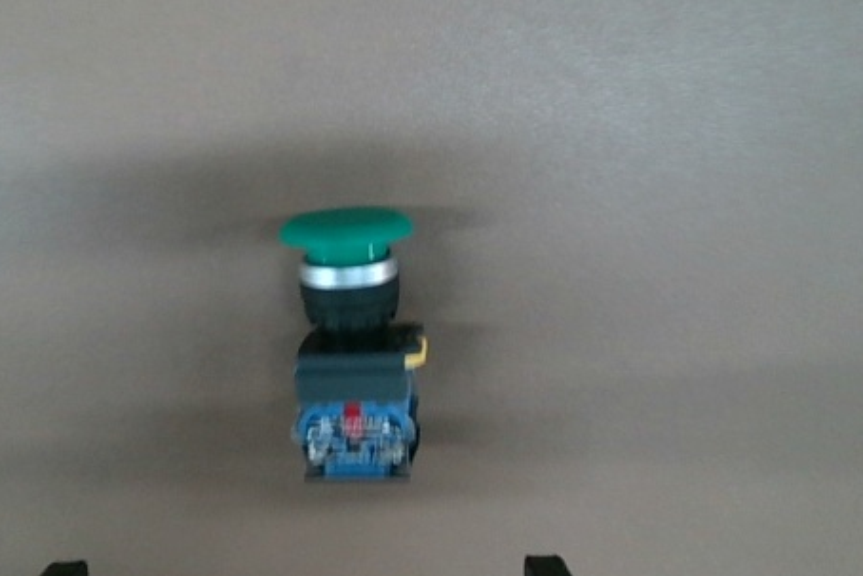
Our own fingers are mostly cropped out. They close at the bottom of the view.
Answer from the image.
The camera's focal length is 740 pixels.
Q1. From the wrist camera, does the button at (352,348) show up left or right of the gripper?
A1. right

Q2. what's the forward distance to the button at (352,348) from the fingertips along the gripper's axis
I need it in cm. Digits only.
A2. 4.7

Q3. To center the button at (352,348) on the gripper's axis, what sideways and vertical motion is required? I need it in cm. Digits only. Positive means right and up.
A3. [1.0, 4.2]

